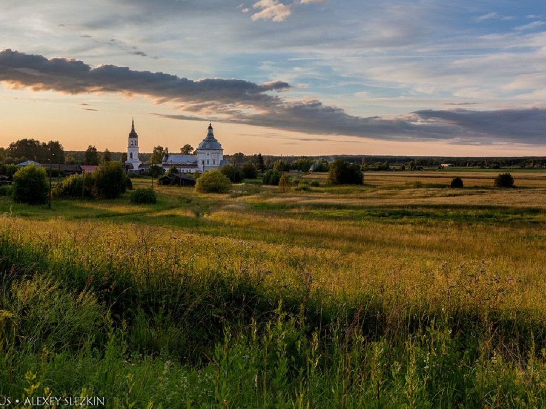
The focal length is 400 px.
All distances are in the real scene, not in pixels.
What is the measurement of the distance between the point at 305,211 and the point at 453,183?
157ft

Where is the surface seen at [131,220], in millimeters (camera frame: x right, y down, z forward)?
(-11745, 1300, 33090)

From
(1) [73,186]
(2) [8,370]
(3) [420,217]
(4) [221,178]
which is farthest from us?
(4) [221,178]

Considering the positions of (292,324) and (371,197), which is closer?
(292,324)

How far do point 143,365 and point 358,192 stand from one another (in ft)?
229

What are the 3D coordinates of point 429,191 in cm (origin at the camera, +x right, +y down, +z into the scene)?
(2582, -214, 6628)

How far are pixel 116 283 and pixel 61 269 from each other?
42.1 inches

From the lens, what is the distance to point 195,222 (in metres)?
31.2

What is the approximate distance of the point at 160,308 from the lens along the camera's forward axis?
5.60 m

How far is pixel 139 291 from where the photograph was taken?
5.96 metres

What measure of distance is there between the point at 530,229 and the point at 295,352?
105 feet

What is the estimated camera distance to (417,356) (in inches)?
178

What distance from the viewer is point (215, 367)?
14.1 ft

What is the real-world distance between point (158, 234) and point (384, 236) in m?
16.3

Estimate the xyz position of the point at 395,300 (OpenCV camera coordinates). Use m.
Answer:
(1.94, 1.53, 6.38)

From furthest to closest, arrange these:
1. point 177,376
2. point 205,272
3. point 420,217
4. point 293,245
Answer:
point 420,217 > point 293,245 > point 205,272 > point 177,376

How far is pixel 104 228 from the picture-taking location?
18279 mm

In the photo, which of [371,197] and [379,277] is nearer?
[379,277]

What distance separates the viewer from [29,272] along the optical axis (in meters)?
6.41

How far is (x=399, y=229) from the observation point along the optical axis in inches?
1168

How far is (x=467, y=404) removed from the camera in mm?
4006

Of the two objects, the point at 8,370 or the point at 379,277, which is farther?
the point at 379,277

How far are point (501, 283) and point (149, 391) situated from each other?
795 centimetres
